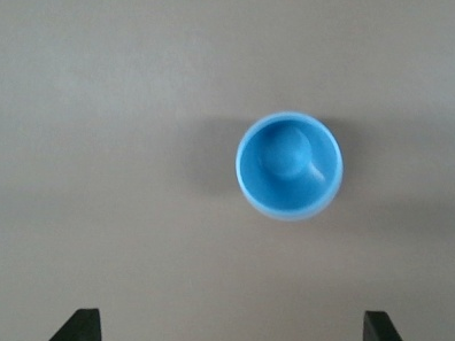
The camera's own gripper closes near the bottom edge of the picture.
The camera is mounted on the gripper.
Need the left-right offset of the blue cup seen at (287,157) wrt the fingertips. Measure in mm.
My estimate is 38 mm right.
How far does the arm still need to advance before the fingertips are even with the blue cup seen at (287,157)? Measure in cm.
Around 28.6 cm to go.
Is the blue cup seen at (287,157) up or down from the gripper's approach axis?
You'd move up.
